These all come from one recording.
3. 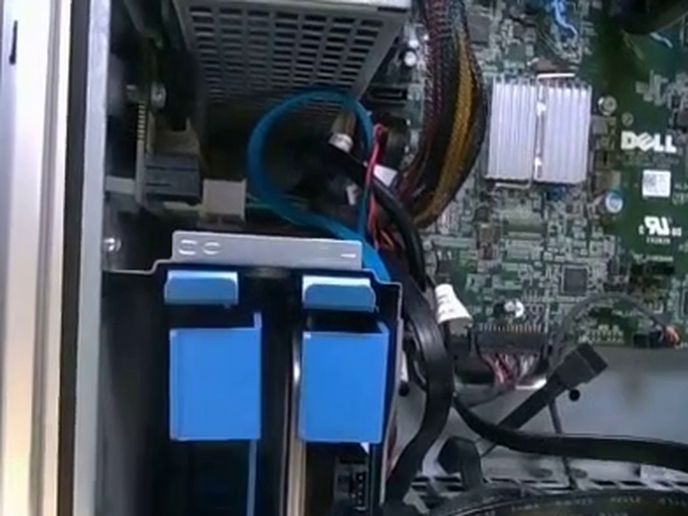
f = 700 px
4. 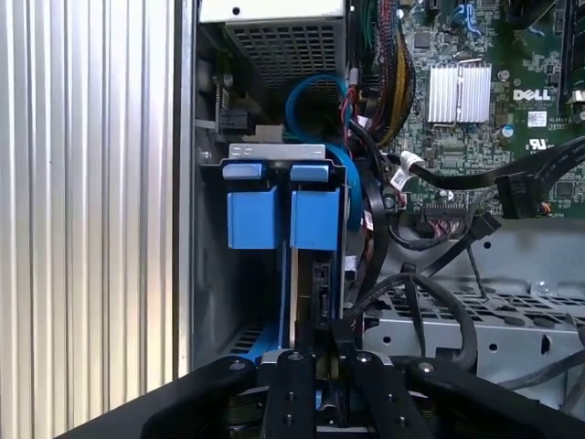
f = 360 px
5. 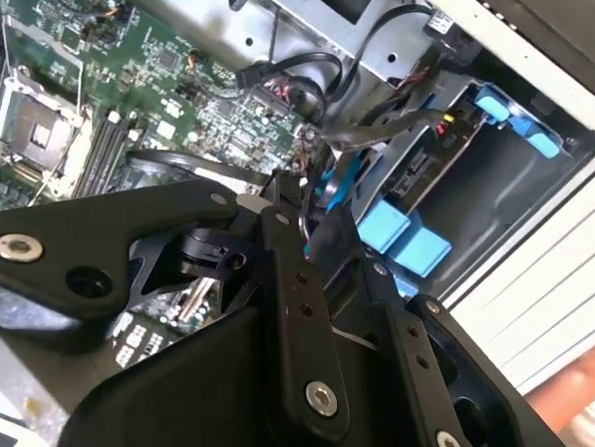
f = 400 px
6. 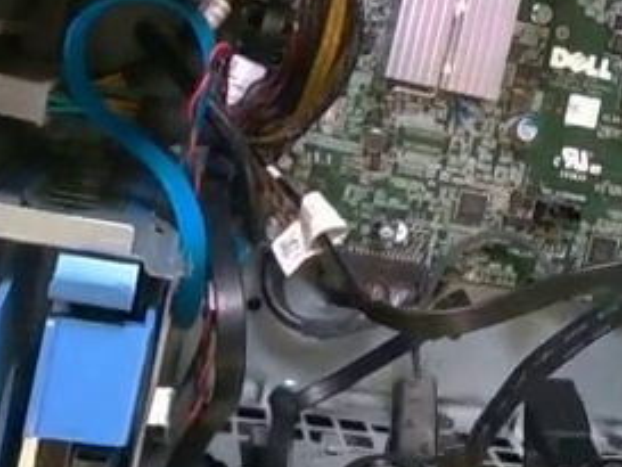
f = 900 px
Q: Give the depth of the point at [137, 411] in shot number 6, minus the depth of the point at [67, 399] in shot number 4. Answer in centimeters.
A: -15.8 centimeters
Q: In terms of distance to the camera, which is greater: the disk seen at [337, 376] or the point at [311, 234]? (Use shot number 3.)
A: the point at [311, 234]
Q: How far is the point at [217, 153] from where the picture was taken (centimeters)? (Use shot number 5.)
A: 35.0 centimeters
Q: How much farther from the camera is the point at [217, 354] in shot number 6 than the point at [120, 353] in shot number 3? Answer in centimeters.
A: 6.6 centimeters
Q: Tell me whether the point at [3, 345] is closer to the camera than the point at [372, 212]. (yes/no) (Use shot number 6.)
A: yes
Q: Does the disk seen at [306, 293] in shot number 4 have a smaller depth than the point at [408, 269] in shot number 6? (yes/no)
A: yes
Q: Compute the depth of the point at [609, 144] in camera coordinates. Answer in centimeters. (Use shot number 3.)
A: 31.7 centimeters
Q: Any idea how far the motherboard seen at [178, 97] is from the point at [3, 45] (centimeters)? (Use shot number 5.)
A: 14.6 centimeters
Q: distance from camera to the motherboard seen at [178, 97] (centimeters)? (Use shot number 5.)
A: 33.1 centimeters
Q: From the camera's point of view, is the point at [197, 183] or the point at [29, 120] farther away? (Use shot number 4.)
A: the point at [29, 120]
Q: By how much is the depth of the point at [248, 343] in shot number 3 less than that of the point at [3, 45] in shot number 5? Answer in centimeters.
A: 15.8 centimeters
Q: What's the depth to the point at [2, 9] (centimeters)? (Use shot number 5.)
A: 30.8 centimeters
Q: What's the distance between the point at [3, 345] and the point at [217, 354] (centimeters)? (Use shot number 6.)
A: 5.5 centimeters
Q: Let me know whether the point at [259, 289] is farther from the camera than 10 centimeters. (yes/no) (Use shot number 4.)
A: yes
